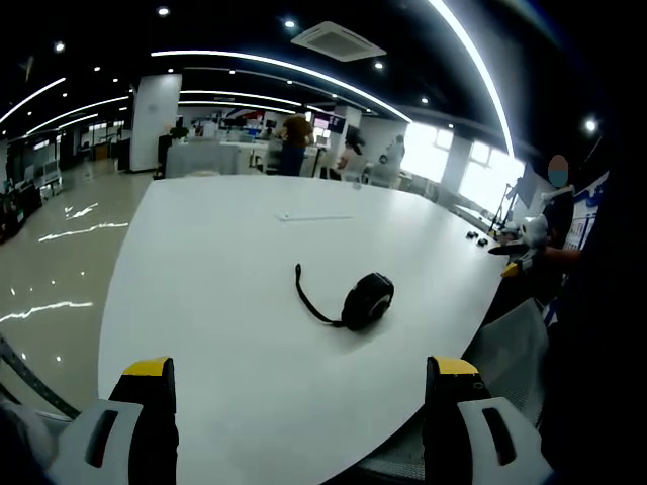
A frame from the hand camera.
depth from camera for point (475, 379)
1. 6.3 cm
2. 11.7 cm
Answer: 1. 6.3 cm
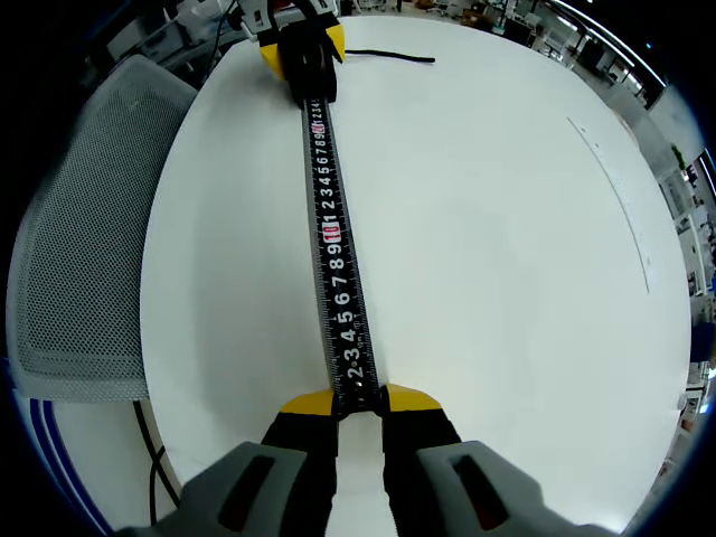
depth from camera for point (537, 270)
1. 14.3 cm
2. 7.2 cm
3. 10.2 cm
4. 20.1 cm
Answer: 1. 14.3 cm
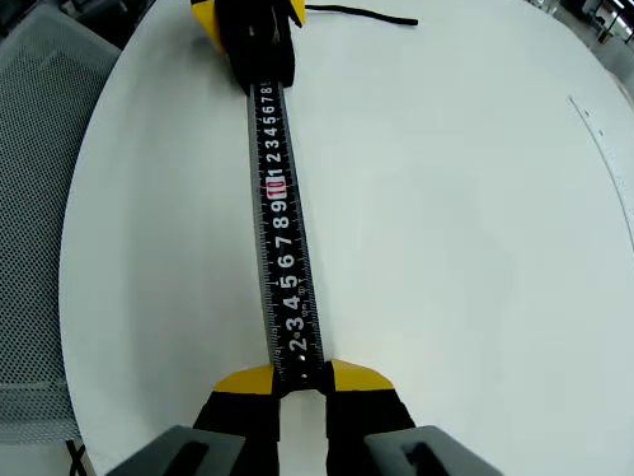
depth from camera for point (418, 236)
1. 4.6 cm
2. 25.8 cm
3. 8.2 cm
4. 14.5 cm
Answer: 4. 14.5 cm
